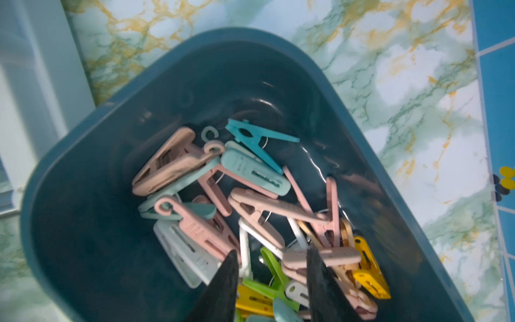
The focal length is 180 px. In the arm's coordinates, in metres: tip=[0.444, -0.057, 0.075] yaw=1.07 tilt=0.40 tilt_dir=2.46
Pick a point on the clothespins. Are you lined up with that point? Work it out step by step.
Clothespins: at (259, 206)
Going straight down, the gripper lands at: (264, 223)
Gap right in the picture ≈ -0.004 m
Gap up in the picture ≈ 0.014 m
Picture right, in the arm's axes = (cos(yaw), sin(yaw)) = (cos(1.07), sin(1.07)) = (0.480, 0.877)
Picture up, in the arm's axes = (-sin(yaw), cos(yaw)) = (-0.877, 0.480)
Move = gap right * picture right + gap up * picture up = -0.004 * (0.480, 0.877) + 0.014 * (-0.877, 0.480) = (-0.014, 0.003) m
Target = tip + move = (0.444, -0.057) + (-0.014, 0.003) = (0.430, -0.054) m
Distance to move = sqrt((-0.014)^2 + 0.003^2) = 0.014 m
Lined up (within 0.02 m)? 0.014 < 0.02, so yes
